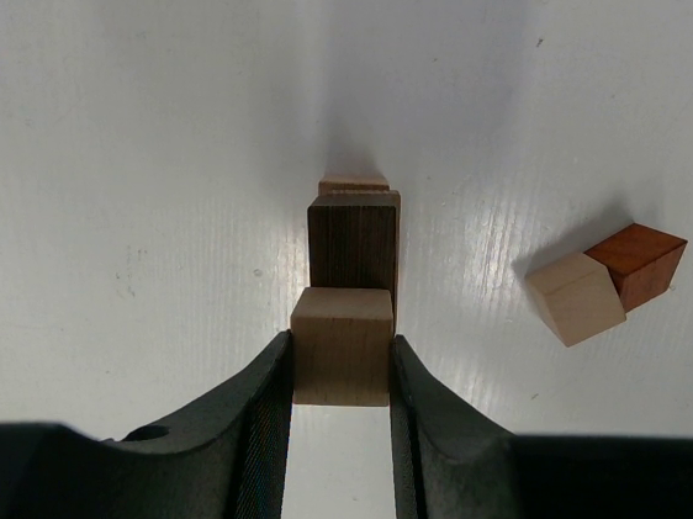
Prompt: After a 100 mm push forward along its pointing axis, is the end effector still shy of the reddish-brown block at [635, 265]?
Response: No.

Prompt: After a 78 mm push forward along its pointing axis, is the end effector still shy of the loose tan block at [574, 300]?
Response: No.

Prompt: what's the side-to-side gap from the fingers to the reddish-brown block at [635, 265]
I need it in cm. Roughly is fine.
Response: About 12 cm right, I think.

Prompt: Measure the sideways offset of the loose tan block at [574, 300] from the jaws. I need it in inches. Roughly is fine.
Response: Roughly 4 in right for the loose tan block at [574, 300].

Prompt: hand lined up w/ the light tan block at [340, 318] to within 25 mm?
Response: Yes.

